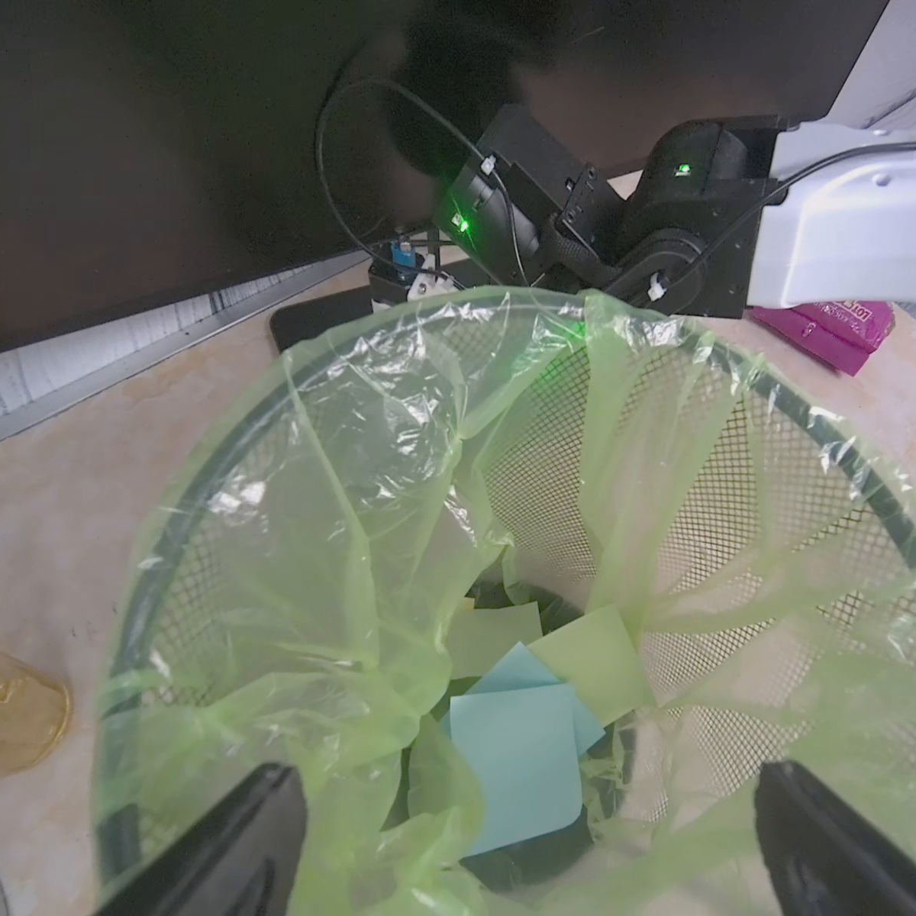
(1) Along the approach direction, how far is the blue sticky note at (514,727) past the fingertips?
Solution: Close to 131 mm.
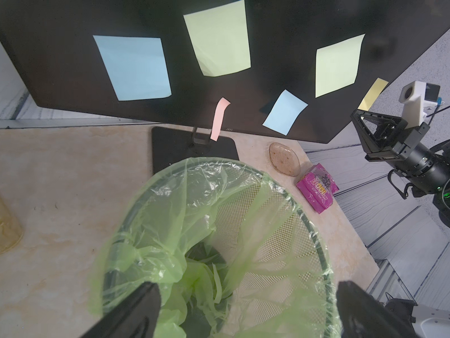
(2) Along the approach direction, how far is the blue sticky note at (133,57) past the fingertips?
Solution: Close to 219 mm.
